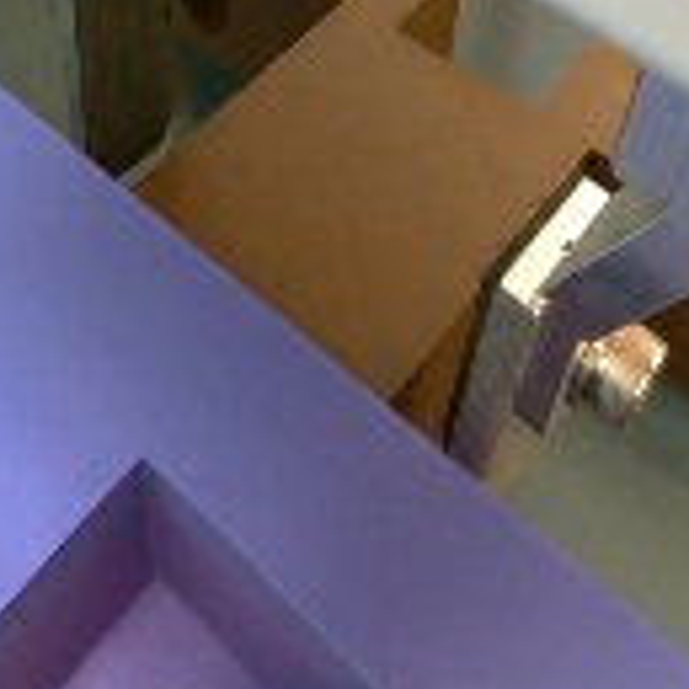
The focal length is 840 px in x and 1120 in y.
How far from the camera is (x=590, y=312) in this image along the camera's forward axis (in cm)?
11.5

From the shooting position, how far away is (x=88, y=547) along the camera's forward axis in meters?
0.092

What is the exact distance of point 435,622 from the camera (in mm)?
87

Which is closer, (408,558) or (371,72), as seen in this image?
(408,558)

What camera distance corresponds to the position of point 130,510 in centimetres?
9.6

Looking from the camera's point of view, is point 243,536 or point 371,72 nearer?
point 243,536

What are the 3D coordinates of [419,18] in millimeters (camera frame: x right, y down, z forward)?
(16, -54, 198)

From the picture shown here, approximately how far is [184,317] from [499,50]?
160mm

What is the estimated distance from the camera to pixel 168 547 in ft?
0.332

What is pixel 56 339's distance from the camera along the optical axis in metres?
0.102

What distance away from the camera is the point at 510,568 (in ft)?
0.298

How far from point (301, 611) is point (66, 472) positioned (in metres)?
0.030

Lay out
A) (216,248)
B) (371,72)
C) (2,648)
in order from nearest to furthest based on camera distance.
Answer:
(2,648)
(216,248)
(371,72)

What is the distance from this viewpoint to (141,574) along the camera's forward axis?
0.105 meters

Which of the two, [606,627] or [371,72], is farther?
[371,72]

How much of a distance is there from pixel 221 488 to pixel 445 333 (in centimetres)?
6.0

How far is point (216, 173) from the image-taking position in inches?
6.28

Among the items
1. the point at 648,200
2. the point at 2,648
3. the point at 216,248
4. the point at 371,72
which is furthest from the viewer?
the point at 371,72

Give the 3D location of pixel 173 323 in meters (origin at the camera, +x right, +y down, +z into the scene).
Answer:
(-0.022, -0.002, 0.105)

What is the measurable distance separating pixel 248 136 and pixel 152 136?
0.062 ft

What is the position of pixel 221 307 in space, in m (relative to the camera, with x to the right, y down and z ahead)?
(-0.016, -0.004, 0.107)

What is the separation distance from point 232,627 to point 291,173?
7.9 cm
